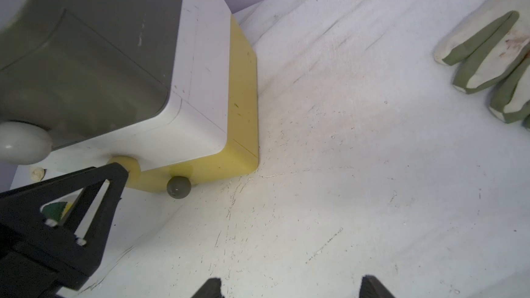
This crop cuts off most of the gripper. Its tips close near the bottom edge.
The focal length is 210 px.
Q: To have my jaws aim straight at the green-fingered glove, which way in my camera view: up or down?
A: Up.
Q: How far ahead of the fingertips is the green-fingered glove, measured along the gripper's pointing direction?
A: 17.9 cm.
